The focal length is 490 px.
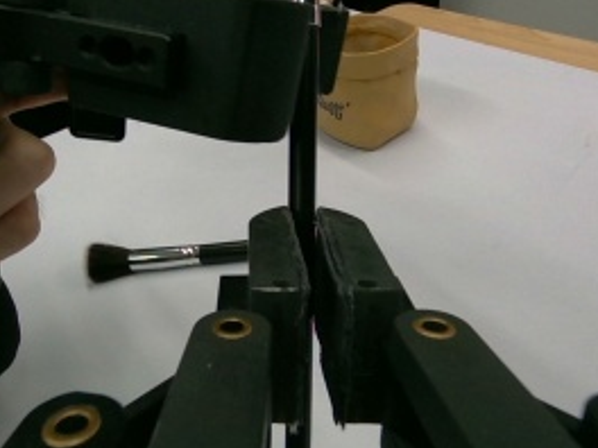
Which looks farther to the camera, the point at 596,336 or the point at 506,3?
the point at 506,3

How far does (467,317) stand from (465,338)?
7.85 inches

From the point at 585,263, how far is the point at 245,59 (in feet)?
0.835

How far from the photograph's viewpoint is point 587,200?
308 millimetres

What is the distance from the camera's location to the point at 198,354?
6.2 cm

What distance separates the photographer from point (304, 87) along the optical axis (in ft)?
0.295

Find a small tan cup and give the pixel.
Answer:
[370, 78]

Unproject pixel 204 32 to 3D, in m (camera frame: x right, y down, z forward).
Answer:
(-0.015, -0.031, 0.078)

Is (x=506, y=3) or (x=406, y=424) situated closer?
(x=406, y=424)

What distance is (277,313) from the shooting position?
0.240 feet

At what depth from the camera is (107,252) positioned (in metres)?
0.305

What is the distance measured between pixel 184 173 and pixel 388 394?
13.25 inches

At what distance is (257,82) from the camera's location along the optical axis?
8.2 cm

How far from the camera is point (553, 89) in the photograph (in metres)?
0.407

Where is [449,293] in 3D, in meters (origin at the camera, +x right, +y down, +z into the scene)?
(0.079, 0.036, 0.267)

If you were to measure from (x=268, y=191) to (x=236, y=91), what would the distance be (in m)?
0.275

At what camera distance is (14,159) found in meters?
0.139

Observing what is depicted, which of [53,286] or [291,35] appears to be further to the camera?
[53,286]
